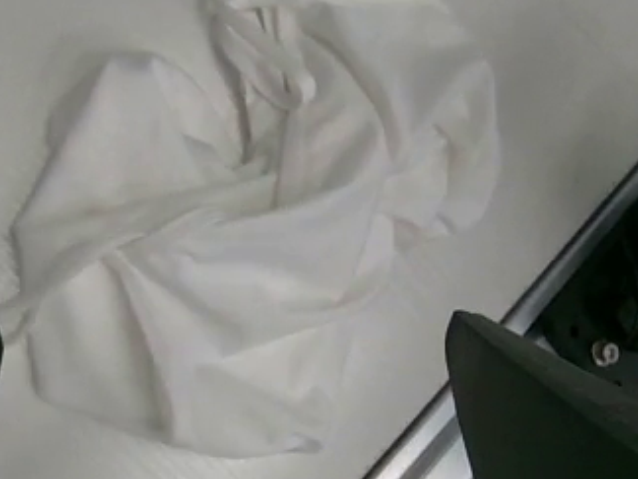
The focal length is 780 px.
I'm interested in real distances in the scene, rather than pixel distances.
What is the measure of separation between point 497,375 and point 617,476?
0.039 meters

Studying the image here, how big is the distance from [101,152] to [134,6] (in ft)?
0.256

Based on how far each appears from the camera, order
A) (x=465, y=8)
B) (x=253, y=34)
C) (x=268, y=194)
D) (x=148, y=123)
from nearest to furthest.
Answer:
(x=148, y=123), (x=268, y=194), (x=253, y=34), (x=465, y=8)

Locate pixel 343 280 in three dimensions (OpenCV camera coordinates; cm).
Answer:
(1.0, 1.8, 33.8)

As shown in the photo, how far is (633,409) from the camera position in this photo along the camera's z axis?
10.2 centimetres

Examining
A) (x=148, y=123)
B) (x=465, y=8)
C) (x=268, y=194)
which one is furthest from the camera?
(x=465, y=8)

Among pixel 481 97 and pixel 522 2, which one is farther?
pixel 522 2

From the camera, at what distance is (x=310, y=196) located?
0.321 m

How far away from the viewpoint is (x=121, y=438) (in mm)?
323

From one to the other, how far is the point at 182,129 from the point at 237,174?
0.032 meters

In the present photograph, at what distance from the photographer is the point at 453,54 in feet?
1.254

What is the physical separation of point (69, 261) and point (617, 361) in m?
0.288

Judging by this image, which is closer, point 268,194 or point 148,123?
point 148,123

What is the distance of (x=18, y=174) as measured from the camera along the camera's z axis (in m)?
0.316

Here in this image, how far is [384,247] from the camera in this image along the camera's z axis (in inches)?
14.35

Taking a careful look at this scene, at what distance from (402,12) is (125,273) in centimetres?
18.9

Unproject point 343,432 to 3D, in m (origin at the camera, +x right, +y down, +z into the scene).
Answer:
(0.011, 0.091, 0.368)

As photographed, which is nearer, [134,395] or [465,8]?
[134,395]

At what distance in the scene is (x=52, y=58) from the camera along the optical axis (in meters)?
0.325

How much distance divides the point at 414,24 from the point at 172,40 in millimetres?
119

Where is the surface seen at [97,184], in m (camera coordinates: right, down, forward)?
(-0.092, -0.023, 0.314)

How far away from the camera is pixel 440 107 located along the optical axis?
365mm

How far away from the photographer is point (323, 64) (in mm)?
361
